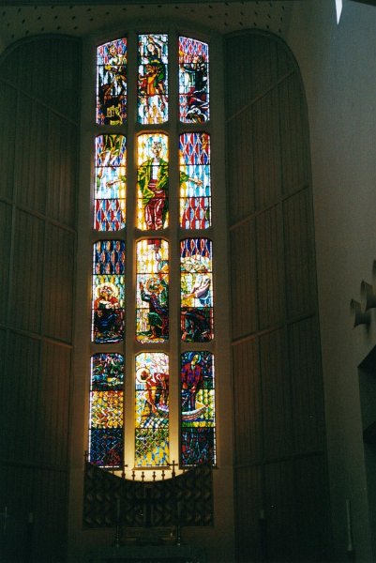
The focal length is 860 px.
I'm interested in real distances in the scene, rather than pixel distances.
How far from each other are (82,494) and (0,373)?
2.45m

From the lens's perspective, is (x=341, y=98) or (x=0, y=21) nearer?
(x=341, y=98)

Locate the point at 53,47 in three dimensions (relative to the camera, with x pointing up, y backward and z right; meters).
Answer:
(4.26, -15.77, -2.44)

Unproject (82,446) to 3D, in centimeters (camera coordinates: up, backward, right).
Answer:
(-269, -1415, -173)

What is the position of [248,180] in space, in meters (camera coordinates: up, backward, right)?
(1.75, -15.01, 1.04)

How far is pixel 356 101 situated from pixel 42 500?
25.1ft

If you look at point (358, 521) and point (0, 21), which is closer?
point (358, 521)

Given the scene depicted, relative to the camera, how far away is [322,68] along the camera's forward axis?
12.8m

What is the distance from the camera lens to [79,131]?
51.9 ft

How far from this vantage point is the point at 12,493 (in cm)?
1280

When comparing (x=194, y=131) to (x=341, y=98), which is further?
(x=194, y=131)

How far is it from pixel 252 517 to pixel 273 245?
171 inches

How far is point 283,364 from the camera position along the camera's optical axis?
13430 mm

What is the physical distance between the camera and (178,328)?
1484cm

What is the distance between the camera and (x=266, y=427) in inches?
532

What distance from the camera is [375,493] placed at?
1035cm

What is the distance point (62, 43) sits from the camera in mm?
15945

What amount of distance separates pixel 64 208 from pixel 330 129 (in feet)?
17.0

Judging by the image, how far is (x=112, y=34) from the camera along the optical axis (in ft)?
53.7

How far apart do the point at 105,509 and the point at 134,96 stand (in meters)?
7.47

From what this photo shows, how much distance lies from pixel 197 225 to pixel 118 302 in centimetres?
197
